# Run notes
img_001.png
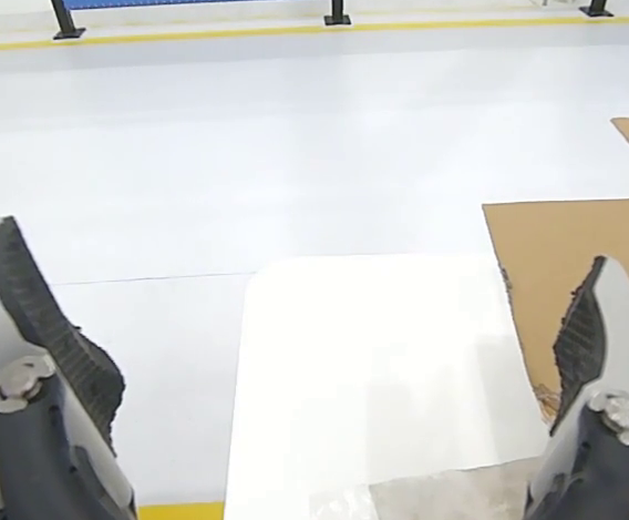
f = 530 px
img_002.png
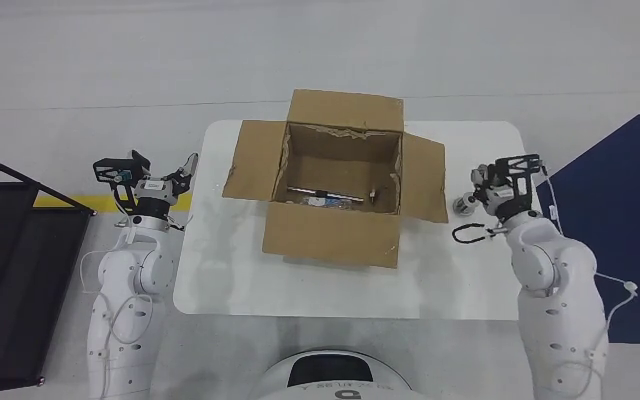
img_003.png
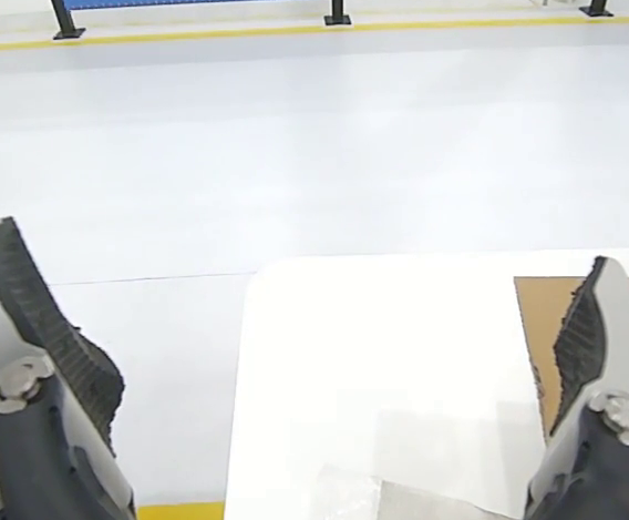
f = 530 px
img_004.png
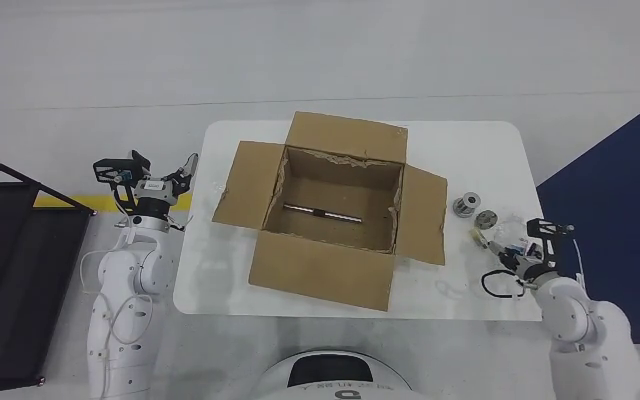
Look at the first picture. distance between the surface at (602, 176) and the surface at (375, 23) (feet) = 5
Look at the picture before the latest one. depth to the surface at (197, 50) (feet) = 8
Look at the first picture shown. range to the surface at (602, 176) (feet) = 6
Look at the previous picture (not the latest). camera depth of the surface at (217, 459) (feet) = 3
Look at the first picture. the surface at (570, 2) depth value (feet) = 10
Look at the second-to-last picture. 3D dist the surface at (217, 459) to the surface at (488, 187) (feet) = 4
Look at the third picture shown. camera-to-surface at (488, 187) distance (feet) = 5
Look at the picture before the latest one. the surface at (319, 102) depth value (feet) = 7
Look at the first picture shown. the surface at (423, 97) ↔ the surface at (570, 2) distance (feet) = 5
